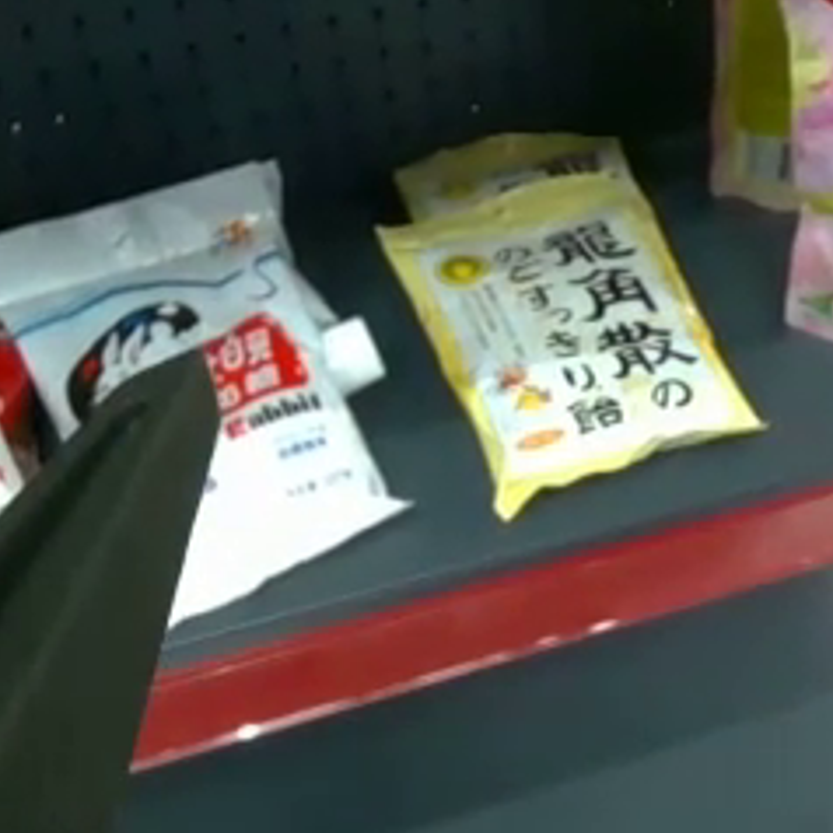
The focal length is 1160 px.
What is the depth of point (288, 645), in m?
0.48
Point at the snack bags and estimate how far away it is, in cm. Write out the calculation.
Position in the image: (561, 309)
Endpoints: (452, 380), (681, 283)
Size in pixels = sqrt((681 - 452)^2 + (380 - 283)^2) = 249 px
Actual size ≈ 12.7 cm
Distance = focal length * actual size / size in pixels = 1160 * 12.7 / 249 = 59.2 cm
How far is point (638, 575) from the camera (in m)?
0.53
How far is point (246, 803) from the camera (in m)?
0.83
